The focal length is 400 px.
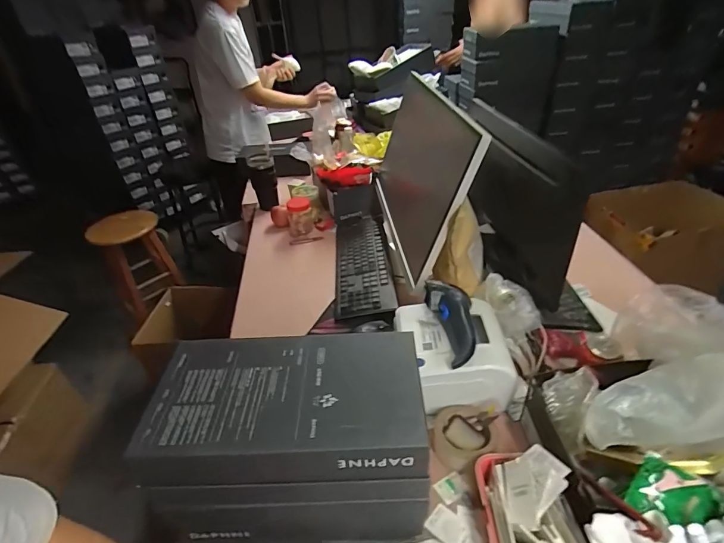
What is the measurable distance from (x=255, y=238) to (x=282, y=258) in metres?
0.141

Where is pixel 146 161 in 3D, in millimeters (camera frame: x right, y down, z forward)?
(-1098, -562, 2041)

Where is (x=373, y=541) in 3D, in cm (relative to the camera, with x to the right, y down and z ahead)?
(1.3, 32.3, 48.0)

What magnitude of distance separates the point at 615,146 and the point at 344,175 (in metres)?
1.180

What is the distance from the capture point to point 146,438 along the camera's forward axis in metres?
0.396

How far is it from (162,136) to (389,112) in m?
1.285

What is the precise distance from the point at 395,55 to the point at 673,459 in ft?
5.215

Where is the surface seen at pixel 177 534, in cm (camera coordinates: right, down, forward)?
(-21.3, 30.5, 46.5)

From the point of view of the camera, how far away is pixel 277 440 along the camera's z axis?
1.270 feet

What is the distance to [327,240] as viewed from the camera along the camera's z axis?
1.200 meters

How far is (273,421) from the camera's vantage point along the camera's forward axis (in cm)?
40.6

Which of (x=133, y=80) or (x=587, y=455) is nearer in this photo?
(x=587, y=455)

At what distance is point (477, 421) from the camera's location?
65.9 cm

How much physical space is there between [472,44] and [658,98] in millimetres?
739

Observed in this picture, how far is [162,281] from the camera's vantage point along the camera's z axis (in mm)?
1815

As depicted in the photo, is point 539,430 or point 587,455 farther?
point 539,430

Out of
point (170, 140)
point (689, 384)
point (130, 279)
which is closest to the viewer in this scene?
point (689, 384)

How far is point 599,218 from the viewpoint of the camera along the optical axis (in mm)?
1724

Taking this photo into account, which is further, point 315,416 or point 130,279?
point 130,279

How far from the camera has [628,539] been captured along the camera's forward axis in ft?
1.411

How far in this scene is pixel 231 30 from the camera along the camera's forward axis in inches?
50.50

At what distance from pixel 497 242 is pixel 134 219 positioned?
4.611ft

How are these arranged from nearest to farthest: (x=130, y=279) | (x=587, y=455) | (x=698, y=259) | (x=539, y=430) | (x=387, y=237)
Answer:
(x=587, y=455) < (x=539, y=430) < (x=387, y=237) < (x=698, y=259) < (x=130, y=279)
